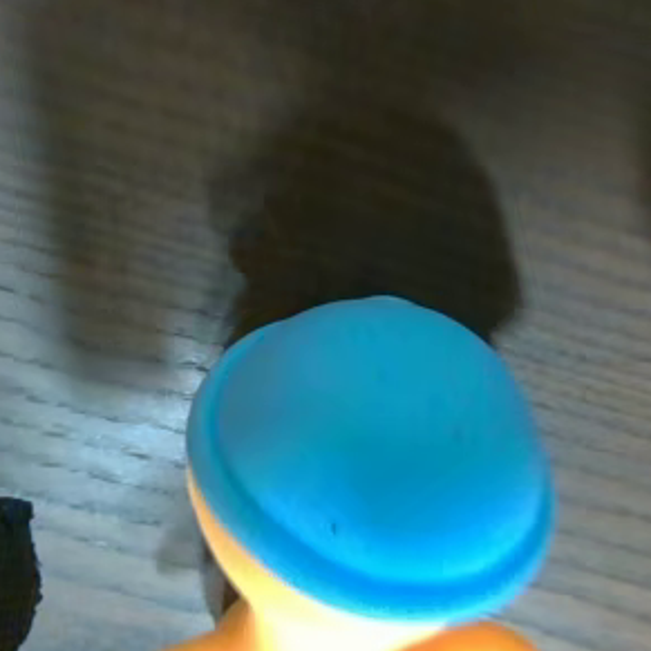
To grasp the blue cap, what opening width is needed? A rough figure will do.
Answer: 5 centimeters.
